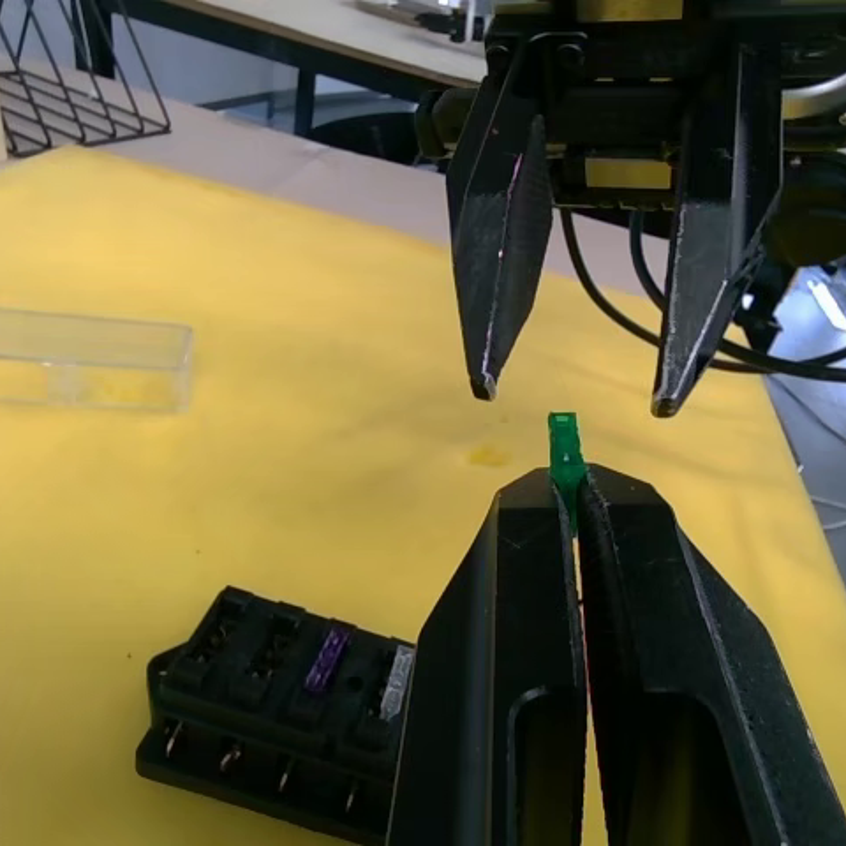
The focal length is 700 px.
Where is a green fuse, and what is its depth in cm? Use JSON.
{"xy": [566, 466], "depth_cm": 9.2}
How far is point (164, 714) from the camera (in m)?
0.17
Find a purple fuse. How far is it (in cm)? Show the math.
Pixel: (335, 642)
Edge pixels: (310, 693), (343, 628)
Size in the image = sqrt((343 - 310)^2 + (693 - 628)^2) = 73 px
Physical size: about 1.8 cm
Depth = focal length * physical size / size in the image = 700 * 1.8 / 73 = 17.3 cm
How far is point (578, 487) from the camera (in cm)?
9.0
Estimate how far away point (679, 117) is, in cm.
13.3
